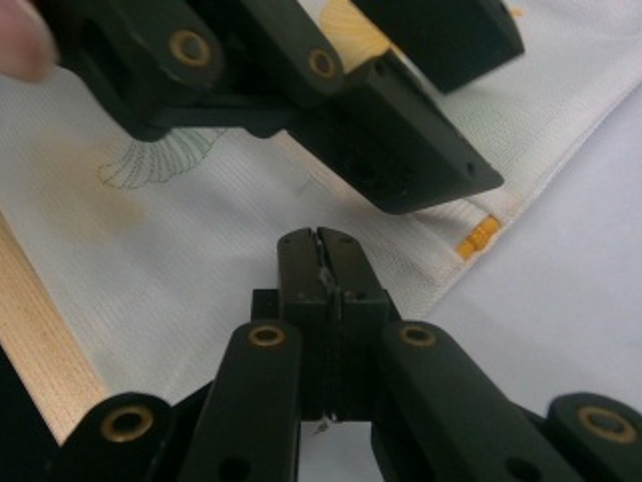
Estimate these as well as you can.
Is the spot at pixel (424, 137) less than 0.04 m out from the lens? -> No.
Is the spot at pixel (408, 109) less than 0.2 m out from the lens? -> Yes.
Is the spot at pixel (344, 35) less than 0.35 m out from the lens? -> Yes.
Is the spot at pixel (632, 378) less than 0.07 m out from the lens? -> No.
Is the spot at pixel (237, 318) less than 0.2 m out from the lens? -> Yes.
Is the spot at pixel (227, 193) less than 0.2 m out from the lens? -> Yes.
